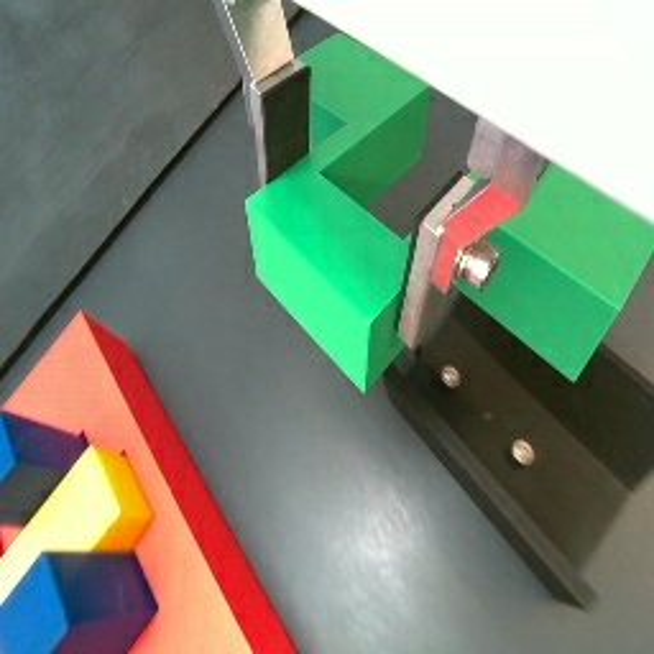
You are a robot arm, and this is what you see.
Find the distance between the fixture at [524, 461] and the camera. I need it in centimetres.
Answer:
21.8 centimetres
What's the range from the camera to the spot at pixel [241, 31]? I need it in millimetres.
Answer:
145 millimetres
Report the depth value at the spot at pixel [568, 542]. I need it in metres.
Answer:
0.206 metres
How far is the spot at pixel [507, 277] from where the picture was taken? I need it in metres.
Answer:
0.163 metres
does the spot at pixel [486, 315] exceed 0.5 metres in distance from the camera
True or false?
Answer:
False
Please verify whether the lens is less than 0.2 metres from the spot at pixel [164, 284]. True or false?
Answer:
False
